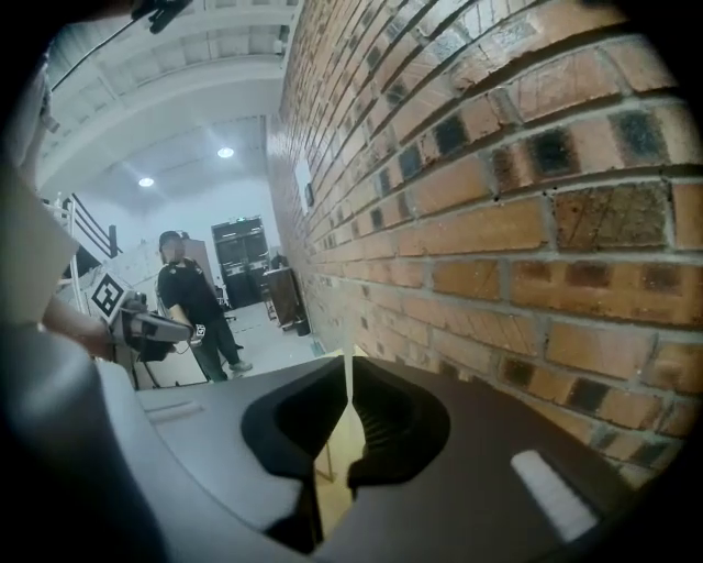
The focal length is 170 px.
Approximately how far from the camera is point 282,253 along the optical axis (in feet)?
13.897

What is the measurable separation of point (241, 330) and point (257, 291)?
2.116m

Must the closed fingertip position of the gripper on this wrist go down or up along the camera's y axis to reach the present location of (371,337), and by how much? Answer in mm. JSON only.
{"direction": "down", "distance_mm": 149}

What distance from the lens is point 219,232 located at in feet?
14.260

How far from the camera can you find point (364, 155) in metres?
0.311

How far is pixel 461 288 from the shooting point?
205 mm

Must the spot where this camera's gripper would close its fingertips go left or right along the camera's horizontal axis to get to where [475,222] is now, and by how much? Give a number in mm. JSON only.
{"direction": "right", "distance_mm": 152}

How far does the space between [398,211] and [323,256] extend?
1.843 ft

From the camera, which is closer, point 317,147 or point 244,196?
point 317,147

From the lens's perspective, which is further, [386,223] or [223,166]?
[223,166]

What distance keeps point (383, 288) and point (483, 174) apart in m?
0.297

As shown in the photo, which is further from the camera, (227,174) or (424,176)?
(227,174)

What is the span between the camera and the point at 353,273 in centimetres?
52.8

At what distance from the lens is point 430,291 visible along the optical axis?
0.259 m

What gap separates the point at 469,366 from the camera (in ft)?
0.689

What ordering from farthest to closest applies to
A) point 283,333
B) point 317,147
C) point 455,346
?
point 283,333 → point 317,147 → point 455,346

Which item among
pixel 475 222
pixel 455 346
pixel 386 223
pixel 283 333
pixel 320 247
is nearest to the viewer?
pixel 475 222

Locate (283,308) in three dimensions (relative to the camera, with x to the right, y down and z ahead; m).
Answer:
(-1.126, 0.555, 2.623)

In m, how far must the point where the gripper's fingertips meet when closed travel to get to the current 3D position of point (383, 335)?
0.370

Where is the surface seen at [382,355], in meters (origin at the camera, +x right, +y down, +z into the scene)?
(0.096, 0.250, 0.482)

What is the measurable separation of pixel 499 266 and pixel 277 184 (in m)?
2.666

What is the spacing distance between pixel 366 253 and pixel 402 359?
0.929 feet

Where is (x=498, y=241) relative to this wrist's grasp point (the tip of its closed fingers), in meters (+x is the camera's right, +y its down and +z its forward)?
(0.168, -0.090, 0.040)

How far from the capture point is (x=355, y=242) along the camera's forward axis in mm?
456

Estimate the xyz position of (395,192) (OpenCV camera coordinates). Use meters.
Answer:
(0.077, -0.143, 0.268)

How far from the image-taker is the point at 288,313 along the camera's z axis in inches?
104.30

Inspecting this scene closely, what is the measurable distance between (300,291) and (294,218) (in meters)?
1.371
